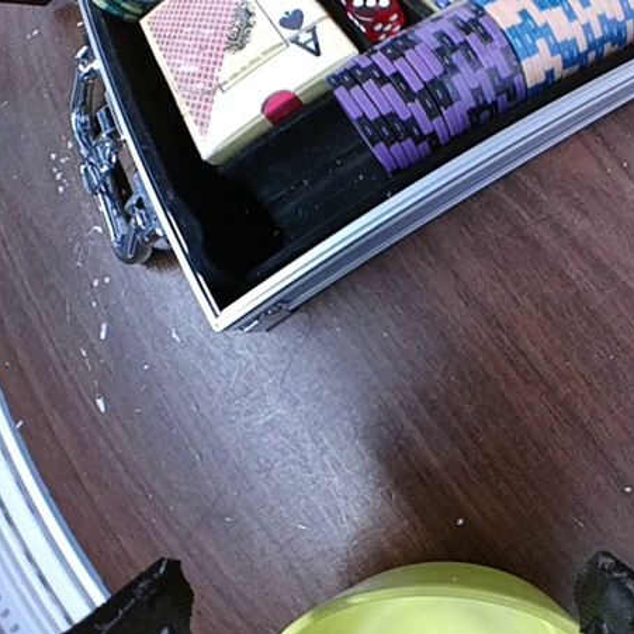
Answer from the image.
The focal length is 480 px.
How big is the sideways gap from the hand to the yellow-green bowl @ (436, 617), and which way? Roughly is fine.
right by 2 cm

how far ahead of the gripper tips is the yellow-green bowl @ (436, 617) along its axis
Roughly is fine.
4 cm

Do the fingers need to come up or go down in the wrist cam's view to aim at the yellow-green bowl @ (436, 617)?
down

